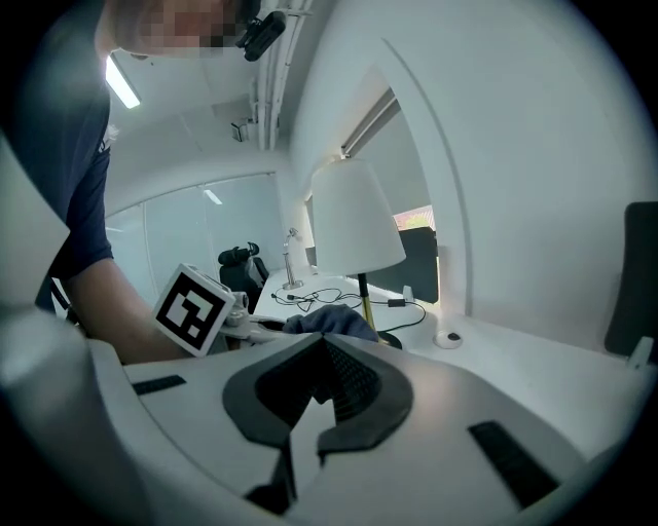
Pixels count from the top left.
Give the depth of pixel (189, 309) relative to the camera. [m] Roughly is fine.
=> ~0.10m
What's nearer the camera in this picture, the lamp near (355, 221) or pixel (416, 353)?
=> The lamp near (355, 221)
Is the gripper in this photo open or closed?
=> It appears open.
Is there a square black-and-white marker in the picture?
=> Yes, there is a square black-and-white marker on the left side.
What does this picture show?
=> A fisheye view over a gripper shows a white desk with a white-shaded lamp, cables and a dark bundled cloth, with a person in a dark shirt leaning in on the left.
Distance from camera: which is greater, the cloth near (332, 322) or pixel (348, 132)?
=> Pixel (348, 132)
